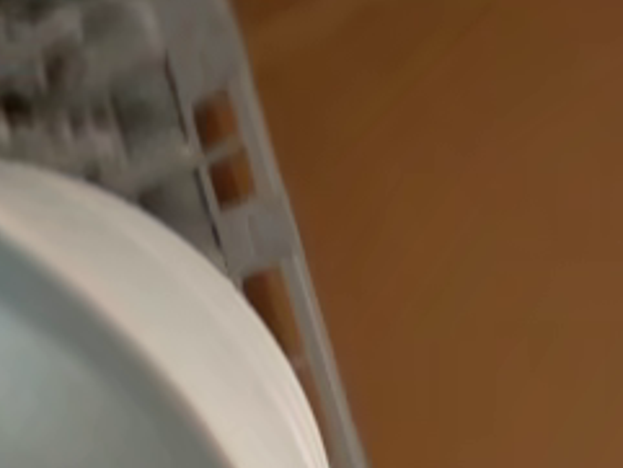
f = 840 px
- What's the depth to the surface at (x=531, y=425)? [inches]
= 18.7
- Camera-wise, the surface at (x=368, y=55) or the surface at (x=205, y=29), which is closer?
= surface at (x=205, y=29)
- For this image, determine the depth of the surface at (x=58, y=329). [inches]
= 5.2
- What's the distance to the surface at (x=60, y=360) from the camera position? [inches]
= 5.3
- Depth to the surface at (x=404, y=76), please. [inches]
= 20.3
